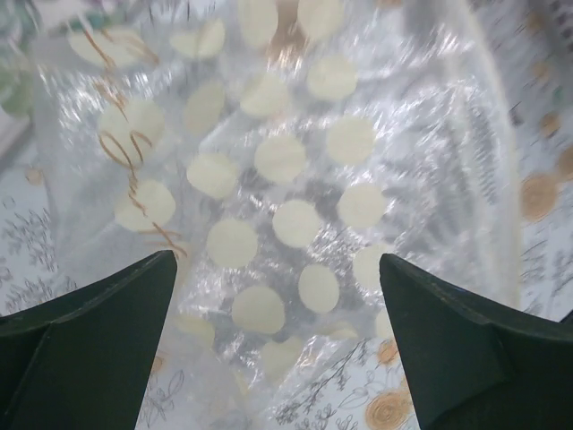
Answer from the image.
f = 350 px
the spot at pixel (506, 16) camera distance: 25.1 cm
the spot at pixel (419, 244) depth (from camera): 27.0 cm
point-to-point distance the spot at pixel (105, 350)–the spot at pixel (263, 416): 21.7 cm
the spot at pixel (263, 416) distance to camera: 27.1 cm
greater camera distance (the spot at pixel (112, 76), the spot at pixel (534, 339)): the spot at pixel (112, 76)
sensor-to-spot at pixel (275, 337) distance: 26.1 cm
